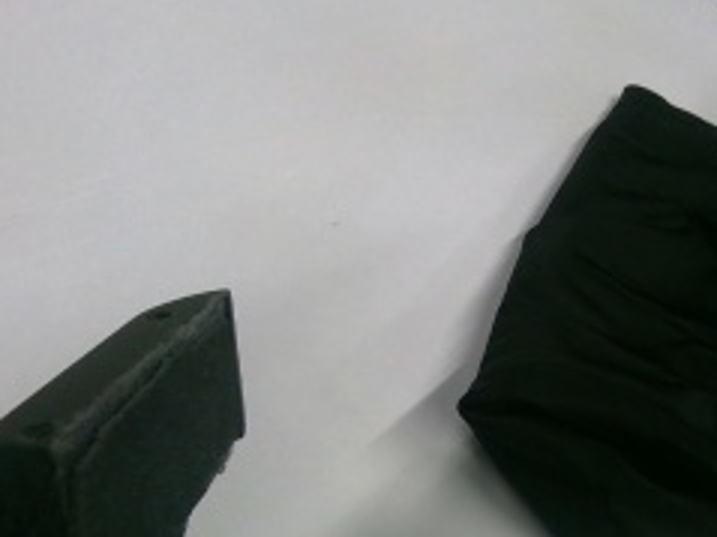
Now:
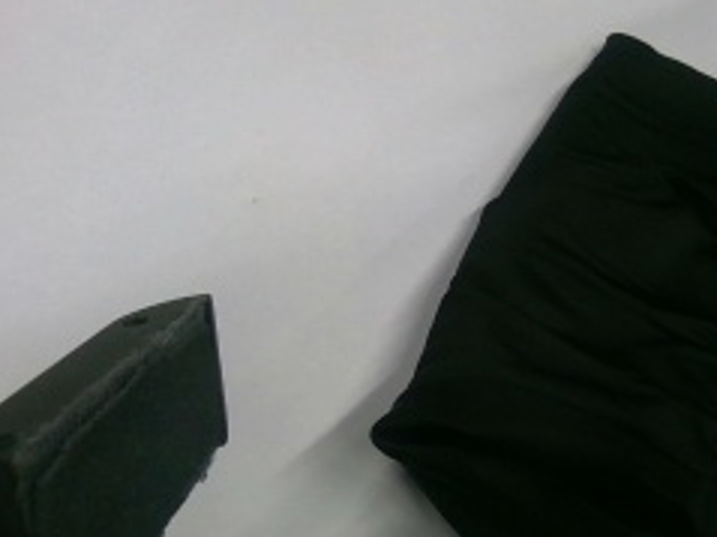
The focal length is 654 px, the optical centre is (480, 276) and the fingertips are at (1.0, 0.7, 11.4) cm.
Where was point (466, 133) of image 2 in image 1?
[505, 171]
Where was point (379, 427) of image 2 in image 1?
[464, 401]
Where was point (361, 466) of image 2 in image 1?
[448, 433]
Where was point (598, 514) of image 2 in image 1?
[636, 480]
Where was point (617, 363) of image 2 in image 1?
[646, 360]
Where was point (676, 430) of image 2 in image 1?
[697, 414]
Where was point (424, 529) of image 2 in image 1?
[497, 487]
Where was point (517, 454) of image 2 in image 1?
[571, 428]
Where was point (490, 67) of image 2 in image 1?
[524, 114]
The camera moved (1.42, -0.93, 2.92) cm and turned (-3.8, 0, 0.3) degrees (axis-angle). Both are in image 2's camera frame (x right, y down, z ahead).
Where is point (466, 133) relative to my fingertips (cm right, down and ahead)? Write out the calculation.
Match in image 1: (505, 171)
Lens distortion: small
Corrected for the turn = (505, 171) rotated by (3.8, 0, -0.3) degrees = (505, 126)
Parallax in x = 505 - 466 = 39 px
Pixels from centre = 505 - 480 = 25 px
Depth = (focal length · move right - pixels from centre · move ahead) / parallax = (654 · 1.42 - 25 · 2.92) / 39 = (928.68 - 73) / 39 = 855.68 / 39 = 21.9 cm
Right of the camera = (x - centre x) · depth / focal length = (466 - 480) · 21.9 / 654 = -0.5 cm
Down from the camera = (y - centre y) · depth / focal length = (133 - 276) · 21.9 / 654 = -4.8 cm
From the fingertips = (right, down, depth) - fingertips = (-0.5, -4.8, 21.9) - (1.0, 0.7, 11.4) = (-1.5, -5.5, 10.5) cm
Would closing now pinch that exact spot? no
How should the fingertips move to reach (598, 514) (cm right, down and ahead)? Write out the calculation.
Match in image 1: (636, 480)
Lens distortion: small
Corrected for the turn = (636, 480) rotated by (3.8, 0, -0.3) degrees = (634, 433)
Parallax in y = 433 - 514 = -81 px
Pixels from centre = 433 - 276 = 157 px
Depth = (focal length · move down - pixels from centre · move ahead) / parallax = (654 · (-0.93) - 157 · 2.92) / (-81) = (-608.22 - 458.44) / (-81) = -1066.66 / (-81) = 13.2 cm
Right of the camera = (x - centre x) · depth / focal length = (598 - 480) · 13.2 / 654 = 2.4 cm
Down from the camera = (y - centre y) · depth / focal length = (514 - 276) · 13.2 / 654 = 4.8 cm
From the fingertips = (right, down, depth) - fingertips = (2.4, 4.8, 13.2) - (1.0, 0.7, 11.4) = (1.4, 4.1, 1.8) cm
Would closing now pinch that exact spot? no
